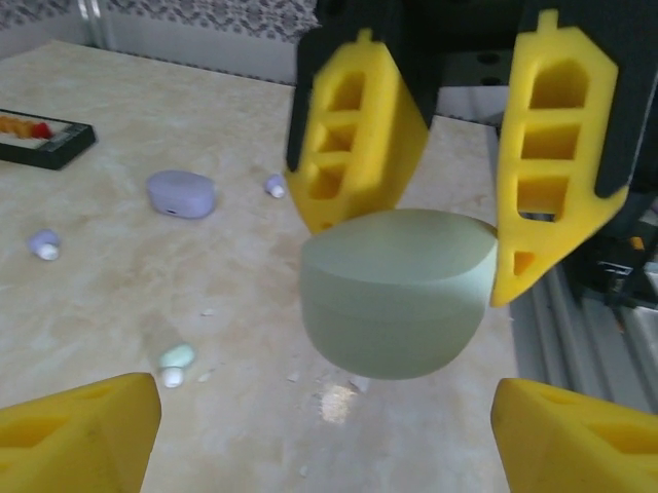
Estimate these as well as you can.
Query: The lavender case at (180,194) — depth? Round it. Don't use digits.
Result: thirty-four centimetres
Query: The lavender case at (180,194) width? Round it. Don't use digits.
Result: six centimetres
